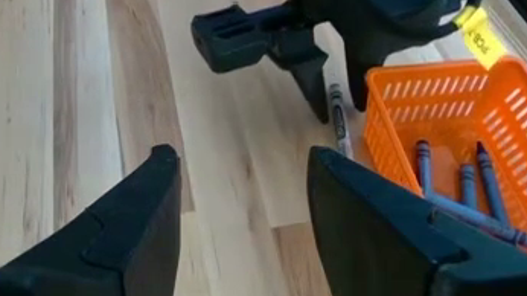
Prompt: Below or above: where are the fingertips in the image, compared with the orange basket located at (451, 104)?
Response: The fingertips appear below the orange basket located at (451, 104) in the image.

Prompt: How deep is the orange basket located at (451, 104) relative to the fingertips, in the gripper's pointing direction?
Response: 0.22 meters or so.

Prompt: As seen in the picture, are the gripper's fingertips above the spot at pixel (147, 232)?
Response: Yes.

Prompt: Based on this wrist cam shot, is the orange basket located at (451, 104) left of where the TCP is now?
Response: No

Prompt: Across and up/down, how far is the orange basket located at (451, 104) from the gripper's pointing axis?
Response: Move 0.16 meters to the right and 0.08 meters down.

